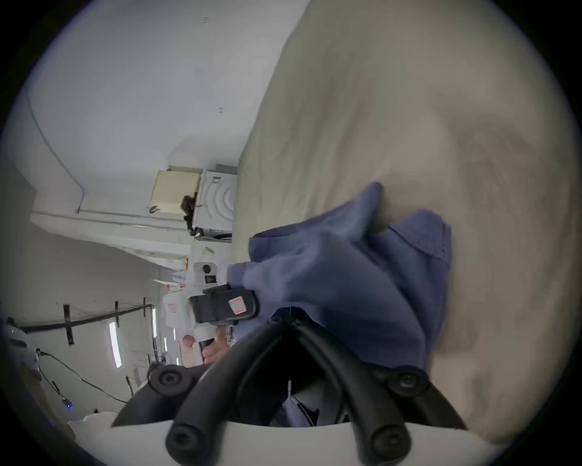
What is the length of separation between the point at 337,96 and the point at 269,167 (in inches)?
13.37

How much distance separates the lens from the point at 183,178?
1402 mm

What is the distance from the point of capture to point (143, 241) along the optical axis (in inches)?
68.13

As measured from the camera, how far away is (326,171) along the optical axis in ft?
0.627

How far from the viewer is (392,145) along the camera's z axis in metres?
0.103

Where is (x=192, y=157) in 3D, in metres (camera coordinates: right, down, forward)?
(-0.931, -0.710, 1.351)

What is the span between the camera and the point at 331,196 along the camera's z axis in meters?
0.179

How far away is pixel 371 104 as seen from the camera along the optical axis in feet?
0.381

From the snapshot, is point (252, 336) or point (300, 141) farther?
point (300, 141)

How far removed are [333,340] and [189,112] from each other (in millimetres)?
1430

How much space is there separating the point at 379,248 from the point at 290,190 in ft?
0.694

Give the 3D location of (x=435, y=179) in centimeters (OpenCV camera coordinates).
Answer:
(8.6, -3.2, 7.6)

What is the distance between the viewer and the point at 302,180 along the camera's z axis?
0.824 ft

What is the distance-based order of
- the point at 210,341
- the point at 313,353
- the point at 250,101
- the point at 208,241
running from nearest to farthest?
the point at 313,353
the point at 210,341
the point at 250,101
the point at 208,241

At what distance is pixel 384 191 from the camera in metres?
0.115

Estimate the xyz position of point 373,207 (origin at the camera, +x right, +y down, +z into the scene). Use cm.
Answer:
(6.1, -1.9, 11.8)

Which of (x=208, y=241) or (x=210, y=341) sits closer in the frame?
(x=210, y=341)

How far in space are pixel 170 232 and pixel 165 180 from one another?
32.09 inches

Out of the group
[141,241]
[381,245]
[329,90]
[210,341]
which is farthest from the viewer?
[141,241]

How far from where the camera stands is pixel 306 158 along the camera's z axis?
24.4cm

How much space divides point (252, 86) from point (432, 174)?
3.823ft

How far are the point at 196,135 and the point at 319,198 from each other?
1.424 meters

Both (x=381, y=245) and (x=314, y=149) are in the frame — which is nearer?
(x=381, y=245)
